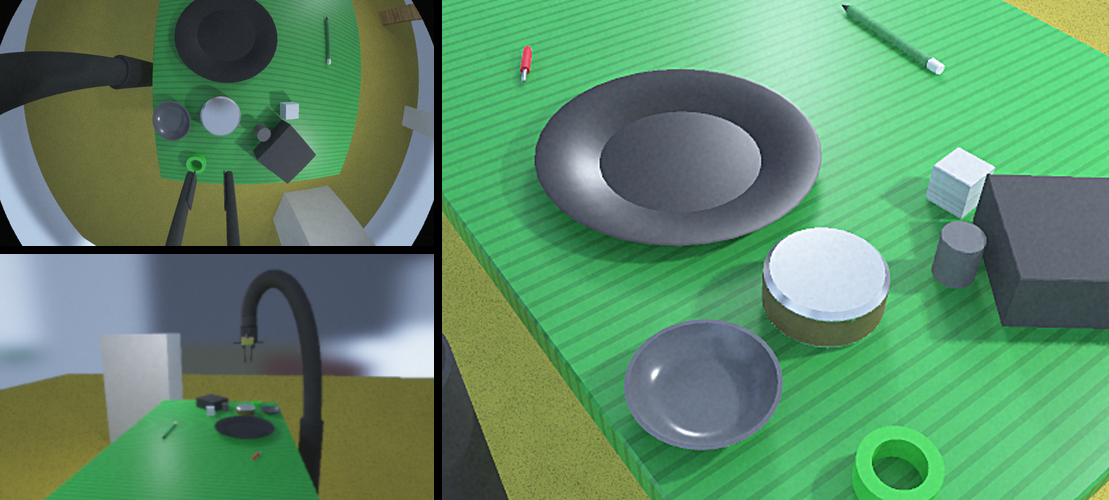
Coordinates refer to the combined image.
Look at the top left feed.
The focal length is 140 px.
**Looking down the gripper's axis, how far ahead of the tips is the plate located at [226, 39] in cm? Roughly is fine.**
24 centimeters

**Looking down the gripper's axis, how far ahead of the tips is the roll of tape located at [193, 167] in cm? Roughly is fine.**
22 centimeters

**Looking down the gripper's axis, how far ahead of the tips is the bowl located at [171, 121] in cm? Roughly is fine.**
23 centimeters

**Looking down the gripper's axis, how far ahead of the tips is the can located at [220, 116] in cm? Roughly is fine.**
20 centimeters

